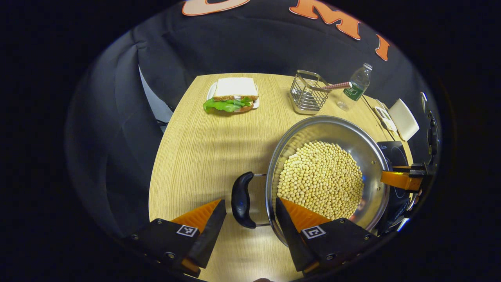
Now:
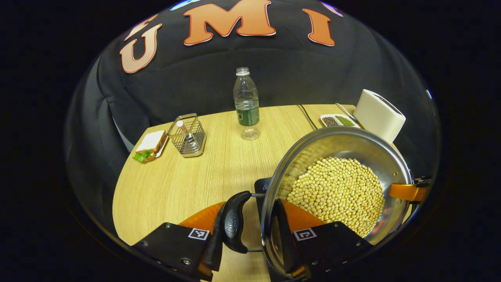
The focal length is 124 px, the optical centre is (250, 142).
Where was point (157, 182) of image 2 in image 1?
[182, 137]
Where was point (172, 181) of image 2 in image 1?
[208, 135]
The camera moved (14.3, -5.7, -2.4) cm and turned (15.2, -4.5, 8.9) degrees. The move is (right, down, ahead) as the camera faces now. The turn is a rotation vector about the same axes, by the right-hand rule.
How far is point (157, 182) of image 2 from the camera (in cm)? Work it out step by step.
Match in image 1: (182, 137)
Lens distortion: too large to triangulate
Estimated depth ≈ 26.2 cm
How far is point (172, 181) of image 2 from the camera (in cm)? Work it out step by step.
Match in image 1: (208, 135)
Lens distortion: too large to triangulate
Estimated depth ≈ 26.6 cm
